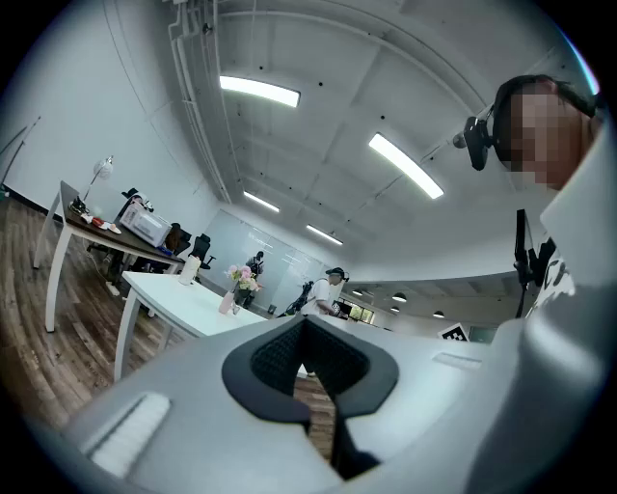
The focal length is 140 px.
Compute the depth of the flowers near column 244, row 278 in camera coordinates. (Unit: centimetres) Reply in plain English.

74 cm from the camera.

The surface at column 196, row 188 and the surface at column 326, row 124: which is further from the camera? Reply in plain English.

Farther: the surface at column 196, row 188

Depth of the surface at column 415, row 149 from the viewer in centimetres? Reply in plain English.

184 cm.

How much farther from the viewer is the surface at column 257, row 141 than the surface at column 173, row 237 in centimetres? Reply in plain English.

Just about 121 cm.

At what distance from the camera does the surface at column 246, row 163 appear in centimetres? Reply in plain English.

The depth is 424 cm.

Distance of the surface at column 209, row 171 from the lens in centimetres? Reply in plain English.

About 359 cm from the camera.

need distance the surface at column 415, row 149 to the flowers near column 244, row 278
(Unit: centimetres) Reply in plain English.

approx 303 cm

